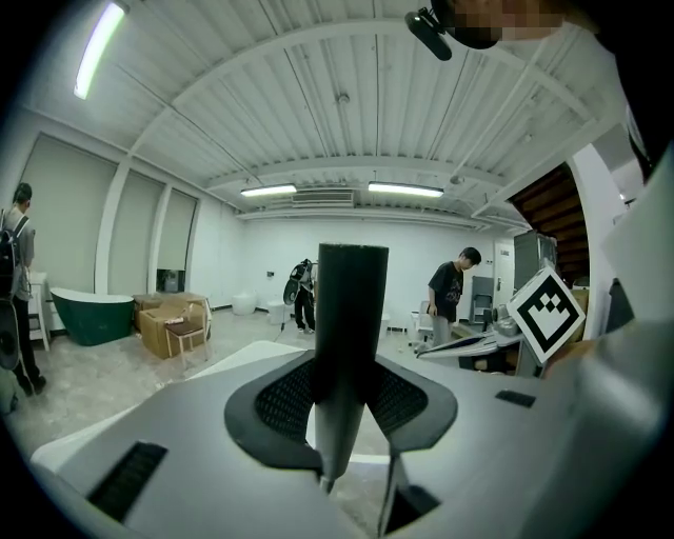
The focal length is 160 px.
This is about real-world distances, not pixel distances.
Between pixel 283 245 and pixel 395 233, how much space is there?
9.114 ft

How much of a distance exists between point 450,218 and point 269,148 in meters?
3.64

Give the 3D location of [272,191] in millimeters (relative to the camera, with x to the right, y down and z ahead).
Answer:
(-1196, -1476, 2645)

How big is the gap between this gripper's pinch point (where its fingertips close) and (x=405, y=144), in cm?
253.5

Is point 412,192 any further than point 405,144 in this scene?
Yes

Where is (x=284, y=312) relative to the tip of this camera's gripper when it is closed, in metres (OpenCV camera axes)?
(-1.184, 0.890, 3.325)

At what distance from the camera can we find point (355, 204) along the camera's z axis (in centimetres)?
366.5

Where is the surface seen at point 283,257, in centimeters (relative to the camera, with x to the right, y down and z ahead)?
(-136.3, -33.9, 395.5)

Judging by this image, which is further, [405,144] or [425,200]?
[425,200]

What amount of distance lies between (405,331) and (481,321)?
1.83 m

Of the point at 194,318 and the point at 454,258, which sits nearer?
the point at 194,318

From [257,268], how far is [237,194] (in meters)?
1.99

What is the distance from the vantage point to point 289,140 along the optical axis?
179.9 cm

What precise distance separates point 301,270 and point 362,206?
2130 millimetres

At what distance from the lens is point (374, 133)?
1.61m

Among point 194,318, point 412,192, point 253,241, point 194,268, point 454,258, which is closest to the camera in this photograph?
point 194,318

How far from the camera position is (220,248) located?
11.432ft

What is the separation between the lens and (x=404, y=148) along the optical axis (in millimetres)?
1782

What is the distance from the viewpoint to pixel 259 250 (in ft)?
13.43

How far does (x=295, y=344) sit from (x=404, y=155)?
3401 mm

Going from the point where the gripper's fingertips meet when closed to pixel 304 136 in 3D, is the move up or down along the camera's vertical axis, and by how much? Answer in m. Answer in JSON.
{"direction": "up", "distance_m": 1.847}

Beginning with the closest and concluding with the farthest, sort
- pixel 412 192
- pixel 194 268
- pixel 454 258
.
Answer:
pixel 412 192 → pixel 194 268 → pixel 454 258

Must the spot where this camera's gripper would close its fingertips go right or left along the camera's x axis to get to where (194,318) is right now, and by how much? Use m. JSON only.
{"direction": "left", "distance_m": 1.781}

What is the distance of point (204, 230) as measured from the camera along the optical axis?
298.5cm

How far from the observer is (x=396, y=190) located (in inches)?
88.57

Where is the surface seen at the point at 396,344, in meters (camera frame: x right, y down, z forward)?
(1.103, 1.378, 2.685)

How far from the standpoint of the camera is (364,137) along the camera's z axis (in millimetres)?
1699
